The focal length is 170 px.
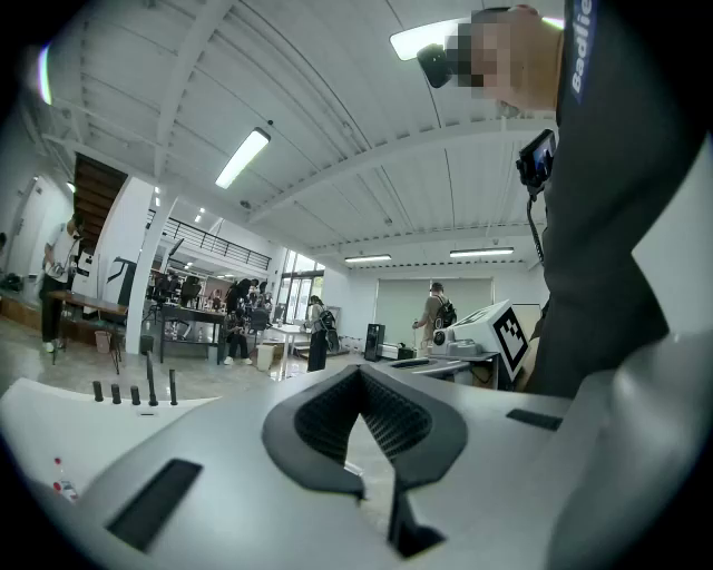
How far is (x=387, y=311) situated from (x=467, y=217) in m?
3.484

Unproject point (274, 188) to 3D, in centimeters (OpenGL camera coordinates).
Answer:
(-130.7, 150.5, -229.7)

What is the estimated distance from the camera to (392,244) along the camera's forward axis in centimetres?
335.1

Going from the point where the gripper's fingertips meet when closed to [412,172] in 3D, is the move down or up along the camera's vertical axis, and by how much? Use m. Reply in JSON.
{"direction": "up", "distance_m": 1.407}

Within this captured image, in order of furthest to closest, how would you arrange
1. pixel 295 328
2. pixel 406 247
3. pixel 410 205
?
pixel 406 247, pixel 295 328, pixel 410 205

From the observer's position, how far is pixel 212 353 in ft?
7.265

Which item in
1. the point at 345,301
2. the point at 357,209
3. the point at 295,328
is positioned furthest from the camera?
the point at 345,301

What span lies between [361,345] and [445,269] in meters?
3.389

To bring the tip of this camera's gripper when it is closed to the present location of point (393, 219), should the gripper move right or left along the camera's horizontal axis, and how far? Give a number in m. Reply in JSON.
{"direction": "right", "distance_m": 0.630}

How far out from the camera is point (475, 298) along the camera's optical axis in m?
4.052

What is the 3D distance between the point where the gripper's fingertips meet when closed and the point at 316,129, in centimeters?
210.0

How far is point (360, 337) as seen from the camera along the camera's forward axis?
5.128 metres

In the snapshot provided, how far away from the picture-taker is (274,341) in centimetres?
378.6

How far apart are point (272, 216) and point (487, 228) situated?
3955 mm

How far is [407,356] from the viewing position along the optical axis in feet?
13.473

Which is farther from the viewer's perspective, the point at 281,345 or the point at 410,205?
the point at 281,345

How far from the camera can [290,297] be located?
5.341 meters

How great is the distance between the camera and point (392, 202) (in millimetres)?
2370

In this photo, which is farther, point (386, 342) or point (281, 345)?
point (386, 342)

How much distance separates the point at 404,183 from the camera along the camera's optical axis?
1963 millimetres

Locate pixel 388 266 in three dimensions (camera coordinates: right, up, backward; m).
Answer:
(0.969, 0.540, -5.230)

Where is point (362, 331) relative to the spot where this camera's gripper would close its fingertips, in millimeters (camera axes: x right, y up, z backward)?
(153, -1432, -5022)

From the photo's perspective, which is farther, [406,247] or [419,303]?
[419,303]

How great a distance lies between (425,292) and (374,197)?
3333mm

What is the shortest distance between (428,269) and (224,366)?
5280 millimetres

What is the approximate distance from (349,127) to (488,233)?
101.47 inches

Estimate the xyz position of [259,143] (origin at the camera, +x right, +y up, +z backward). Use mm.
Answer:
(-935, 1342, -1185)
